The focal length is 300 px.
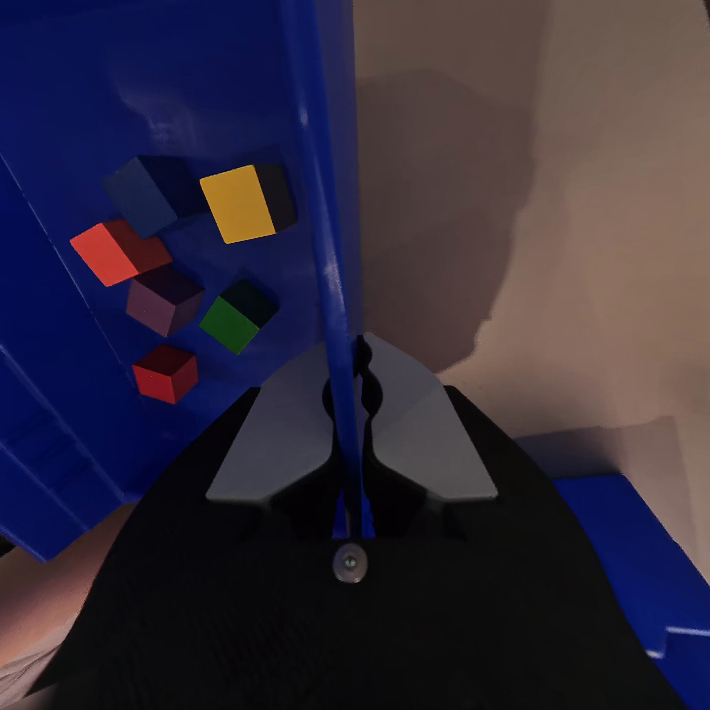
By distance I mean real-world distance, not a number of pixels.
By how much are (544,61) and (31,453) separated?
1.092 feet

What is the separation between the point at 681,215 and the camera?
13.7 centimetres

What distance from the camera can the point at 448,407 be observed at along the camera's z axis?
0.09m

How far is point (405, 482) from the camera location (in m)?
0.07

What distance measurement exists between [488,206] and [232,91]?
128 mm

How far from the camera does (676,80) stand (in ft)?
0.39

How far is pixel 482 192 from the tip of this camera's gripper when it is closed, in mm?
104

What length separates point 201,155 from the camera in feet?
0.43

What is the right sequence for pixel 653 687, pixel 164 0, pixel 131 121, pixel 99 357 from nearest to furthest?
pixel 653 687, pixel 164 0, pixel 131 121, pixel 99 357

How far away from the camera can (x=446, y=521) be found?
0.06 m

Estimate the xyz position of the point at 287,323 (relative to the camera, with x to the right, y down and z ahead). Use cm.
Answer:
(-3.8, -1.8, 16.7)

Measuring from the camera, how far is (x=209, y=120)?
124 millimetres

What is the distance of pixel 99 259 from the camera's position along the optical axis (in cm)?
14.1

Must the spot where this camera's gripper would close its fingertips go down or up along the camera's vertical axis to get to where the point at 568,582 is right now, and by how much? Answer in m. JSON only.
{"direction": "down", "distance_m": 0.045}

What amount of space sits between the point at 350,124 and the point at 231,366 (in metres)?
0.15

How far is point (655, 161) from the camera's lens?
132 mm

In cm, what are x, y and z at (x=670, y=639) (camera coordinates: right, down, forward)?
(25.3, 22.8, 23.9)

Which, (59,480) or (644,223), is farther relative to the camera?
(59,480)

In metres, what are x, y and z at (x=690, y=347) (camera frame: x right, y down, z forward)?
(0.180, -0.004, 0.160)

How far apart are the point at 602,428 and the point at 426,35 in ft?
0.78

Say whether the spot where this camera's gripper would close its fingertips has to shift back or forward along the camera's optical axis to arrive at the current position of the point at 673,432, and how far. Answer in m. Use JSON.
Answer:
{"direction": "forward", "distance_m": 0.037}

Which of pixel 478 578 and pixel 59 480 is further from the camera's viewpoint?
pixel 59 480

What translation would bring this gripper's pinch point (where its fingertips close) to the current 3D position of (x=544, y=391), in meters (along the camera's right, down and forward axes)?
(0.124, 0.030, 0.049)

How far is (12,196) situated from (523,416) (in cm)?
32.4

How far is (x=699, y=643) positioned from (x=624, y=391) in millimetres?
160

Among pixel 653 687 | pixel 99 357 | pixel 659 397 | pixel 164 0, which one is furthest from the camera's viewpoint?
pixel 99 357

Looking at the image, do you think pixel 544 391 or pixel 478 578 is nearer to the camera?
pixel 478 578
